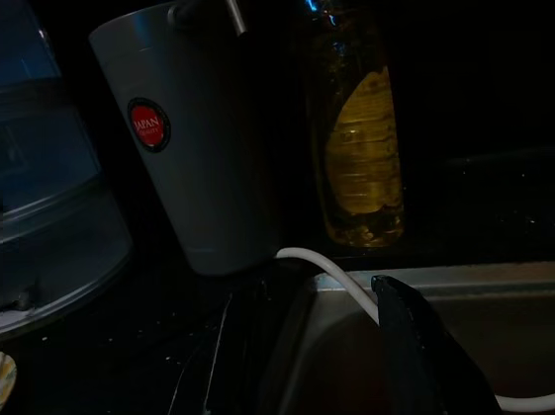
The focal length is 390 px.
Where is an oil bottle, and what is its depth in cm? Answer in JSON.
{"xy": [339, 41], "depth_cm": 31.9}
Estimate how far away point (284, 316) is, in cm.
33.0
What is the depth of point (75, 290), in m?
0.41
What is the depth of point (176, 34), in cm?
30.1
